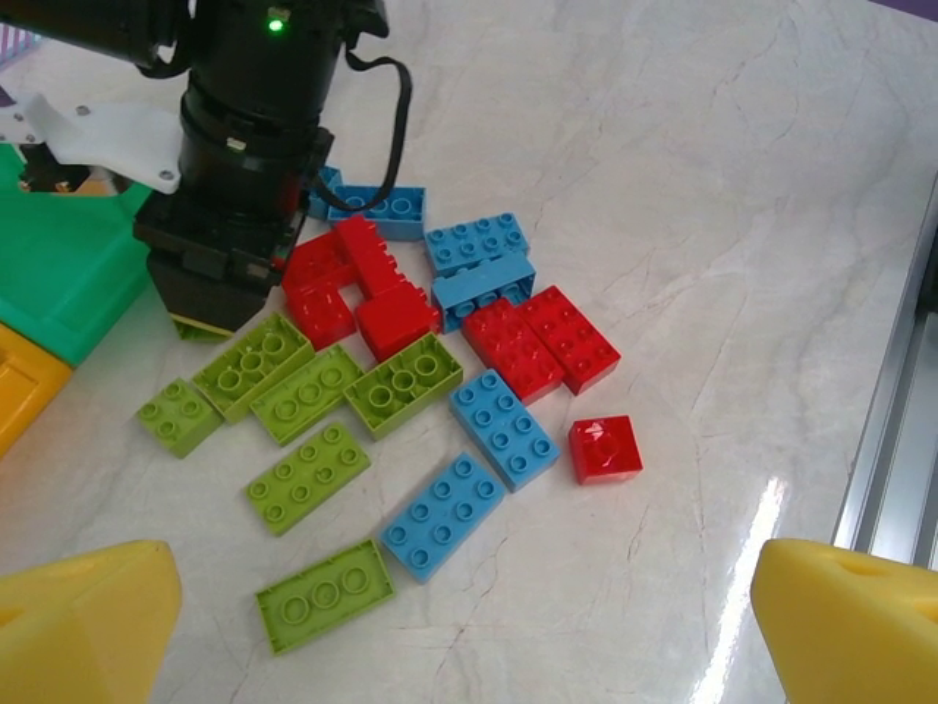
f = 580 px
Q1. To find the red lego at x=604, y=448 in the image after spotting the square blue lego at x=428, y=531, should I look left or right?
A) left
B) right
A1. B

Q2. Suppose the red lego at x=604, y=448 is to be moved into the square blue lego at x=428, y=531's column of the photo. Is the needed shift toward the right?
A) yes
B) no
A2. B

